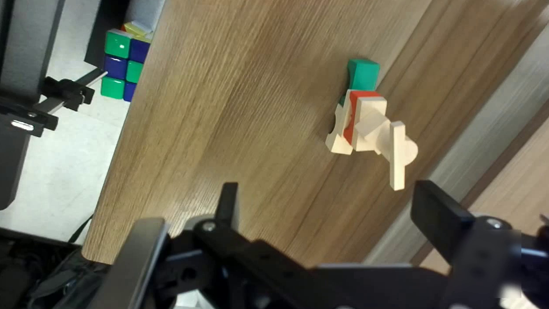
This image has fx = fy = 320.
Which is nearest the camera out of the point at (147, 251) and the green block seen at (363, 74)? the point at (147, 251)
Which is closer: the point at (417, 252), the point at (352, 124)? the point at (352, 124)
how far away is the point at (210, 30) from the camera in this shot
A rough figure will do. 373mm
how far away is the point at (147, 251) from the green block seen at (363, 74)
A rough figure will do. 355mm
